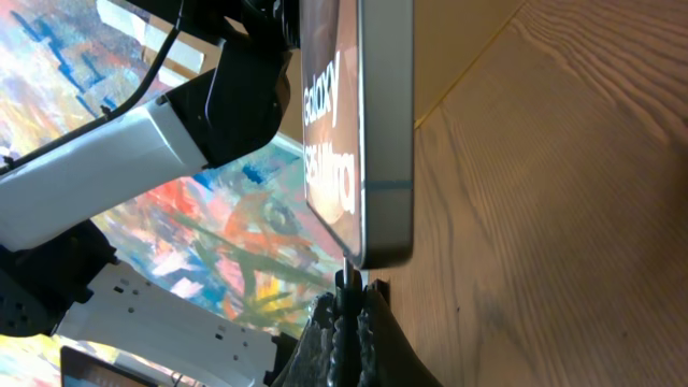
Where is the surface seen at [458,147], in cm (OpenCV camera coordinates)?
(19.9, -7.4, 58.9)

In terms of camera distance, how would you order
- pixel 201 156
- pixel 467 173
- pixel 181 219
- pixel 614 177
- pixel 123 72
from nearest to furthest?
pixel 201 156 < pixel 614 177 < pixel 467 173 < pixel 123 72 < pixel 181 219

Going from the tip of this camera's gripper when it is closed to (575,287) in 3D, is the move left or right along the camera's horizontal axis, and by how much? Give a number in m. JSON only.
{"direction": "right", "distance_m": 0.200}

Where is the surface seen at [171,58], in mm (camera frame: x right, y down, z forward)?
(-358, -282, 733)

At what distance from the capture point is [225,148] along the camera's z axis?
224mm

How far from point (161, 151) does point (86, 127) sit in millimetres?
59

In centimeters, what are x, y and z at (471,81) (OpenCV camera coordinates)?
(25.2, -21.3, 67.0)

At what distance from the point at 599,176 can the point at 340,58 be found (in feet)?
1.176

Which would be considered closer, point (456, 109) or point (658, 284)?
point (658, 284)

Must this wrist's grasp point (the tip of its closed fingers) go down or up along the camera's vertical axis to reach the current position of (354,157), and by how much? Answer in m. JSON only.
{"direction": "up", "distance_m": 0.040}

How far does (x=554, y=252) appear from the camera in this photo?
32.9 centimetres

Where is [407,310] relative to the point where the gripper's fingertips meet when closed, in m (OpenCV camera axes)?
(0.095, 0.133, 0.400)

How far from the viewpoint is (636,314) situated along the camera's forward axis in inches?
9.69

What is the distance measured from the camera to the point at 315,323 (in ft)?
0.258

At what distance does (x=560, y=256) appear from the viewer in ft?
1.054

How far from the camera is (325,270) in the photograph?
3.790 feet

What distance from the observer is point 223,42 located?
0.228 meters

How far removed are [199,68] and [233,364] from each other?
617 mm

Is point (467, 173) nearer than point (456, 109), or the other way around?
point (467, 173)

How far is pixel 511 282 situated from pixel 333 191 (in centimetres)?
34.8

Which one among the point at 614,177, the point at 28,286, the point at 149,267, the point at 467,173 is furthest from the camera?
the point at 149,267

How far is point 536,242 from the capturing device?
35.2 cm

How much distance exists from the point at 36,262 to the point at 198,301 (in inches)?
45.48

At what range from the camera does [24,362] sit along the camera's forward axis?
5.949 ft

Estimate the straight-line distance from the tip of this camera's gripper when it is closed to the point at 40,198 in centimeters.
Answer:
26.0

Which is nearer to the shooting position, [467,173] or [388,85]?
[388,85]

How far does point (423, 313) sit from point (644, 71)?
358 mm
